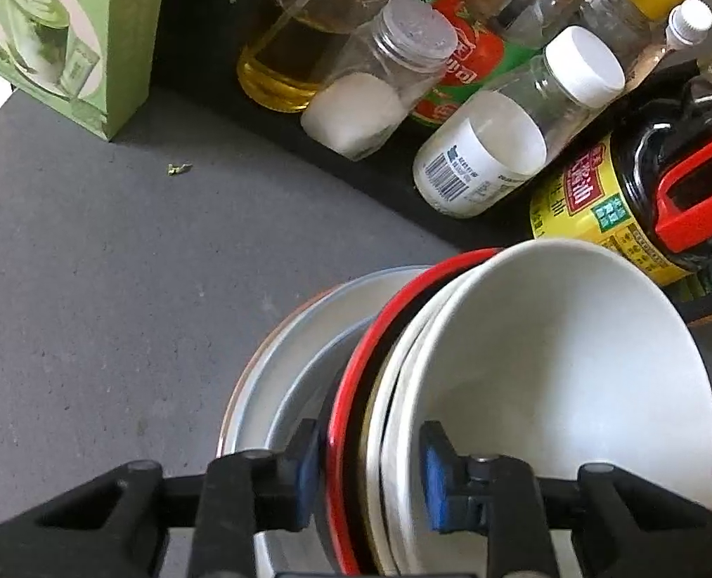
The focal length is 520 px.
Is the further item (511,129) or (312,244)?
(312,244)

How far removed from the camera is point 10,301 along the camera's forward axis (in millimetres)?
206

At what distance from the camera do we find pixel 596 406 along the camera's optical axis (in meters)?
0.20

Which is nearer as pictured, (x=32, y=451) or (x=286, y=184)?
(x=32, y=451)

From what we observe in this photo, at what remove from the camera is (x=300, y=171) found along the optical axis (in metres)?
0.29

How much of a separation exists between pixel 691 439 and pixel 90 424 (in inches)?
10.14

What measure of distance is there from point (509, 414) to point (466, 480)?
119 mm

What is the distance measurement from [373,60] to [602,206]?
145 millimetres

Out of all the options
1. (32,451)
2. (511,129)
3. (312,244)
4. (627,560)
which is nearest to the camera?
(627,560)

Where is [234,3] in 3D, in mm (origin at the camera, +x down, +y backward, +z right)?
(-185, -295, -79)

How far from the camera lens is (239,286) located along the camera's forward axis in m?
0.26

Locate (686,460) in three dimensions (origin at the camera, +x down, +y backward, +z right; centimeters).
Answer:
(6.9, -17.3, 13.4)

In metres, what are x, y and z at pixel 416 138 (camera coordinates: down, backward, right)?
(-0.093, -0.312, 0.037)

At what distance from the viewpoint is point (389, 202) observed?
29.7cm

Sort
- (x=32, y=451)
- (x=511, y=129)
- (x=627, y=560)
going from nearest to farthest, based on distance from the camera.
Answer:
(x=627, y=560), (x=32, y=451), (x=511, y=129)

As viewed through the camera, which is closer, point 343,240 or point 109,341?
point 109,341

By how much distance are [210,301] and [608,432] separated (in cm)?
19.2

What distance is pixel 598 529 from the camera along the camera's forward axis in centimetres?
7.5

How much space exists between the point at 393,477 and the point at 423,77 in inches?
7.12

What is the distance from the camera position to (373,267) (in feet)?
0.95

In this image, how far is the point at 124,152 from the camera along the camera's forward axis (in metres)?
0.25

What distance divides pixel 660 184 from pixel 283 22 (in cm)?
20.7

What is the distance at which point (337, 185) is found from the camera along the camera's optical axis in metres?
0.29
